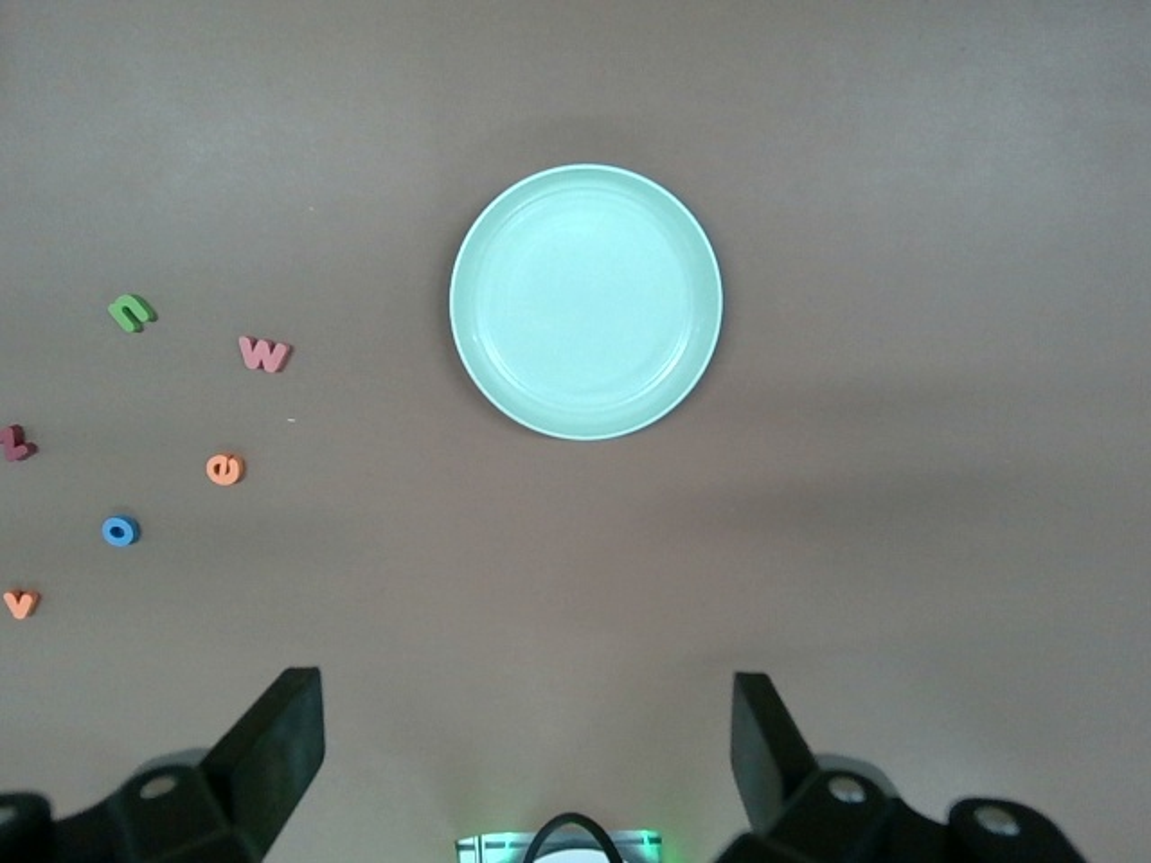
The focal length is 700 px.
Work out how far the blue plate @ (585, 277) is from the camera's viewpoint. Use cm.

52.0 cm, roughly.

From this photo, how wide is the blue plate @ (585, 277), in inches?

Maybe 7.8 in.

